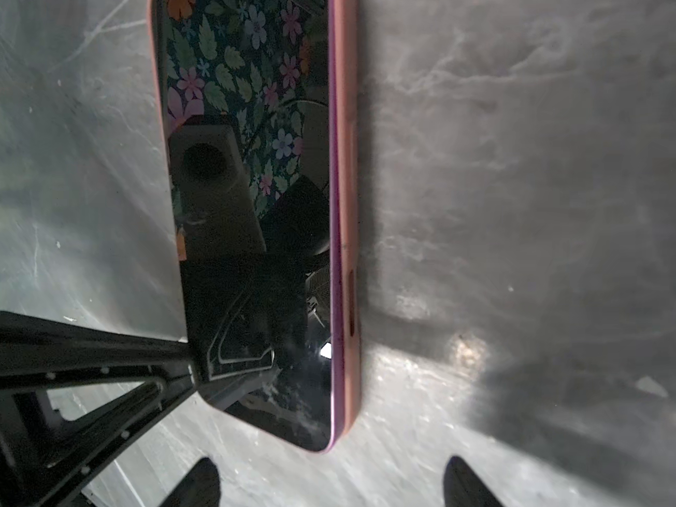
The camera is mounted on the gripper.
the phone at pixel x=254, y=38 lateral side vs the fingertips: left
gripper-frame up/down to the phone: up: 10.0cm
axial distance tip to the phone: 5.7cm
